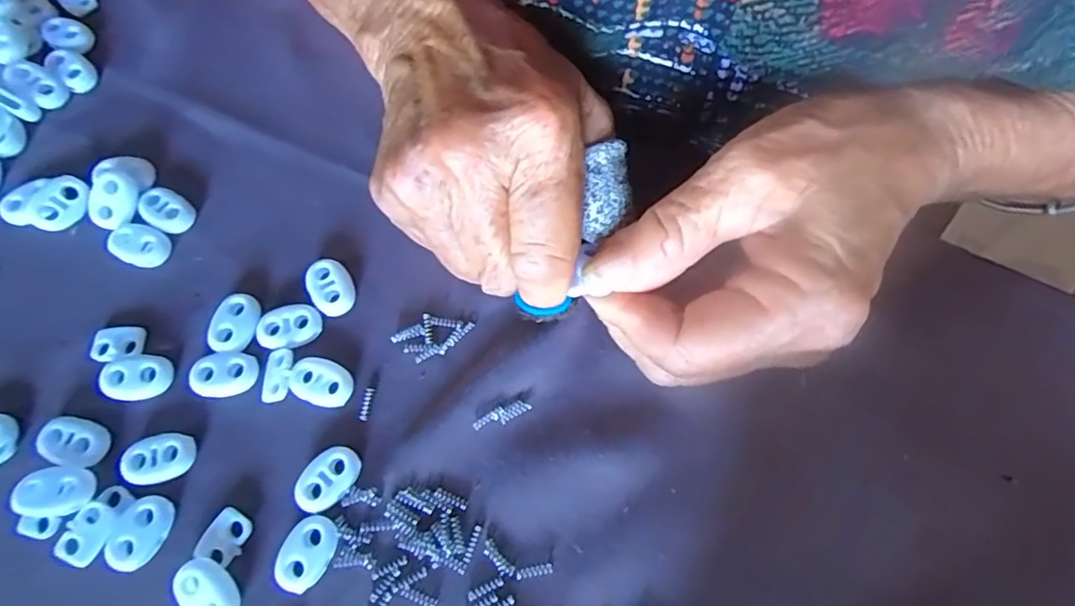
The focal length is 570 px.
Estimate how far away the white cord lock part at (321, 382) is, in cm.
19.8
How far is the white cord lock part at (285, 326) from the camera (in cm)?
20.3
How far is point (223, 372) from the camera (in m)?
0.196
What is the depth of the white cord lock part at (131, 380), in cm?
19.7
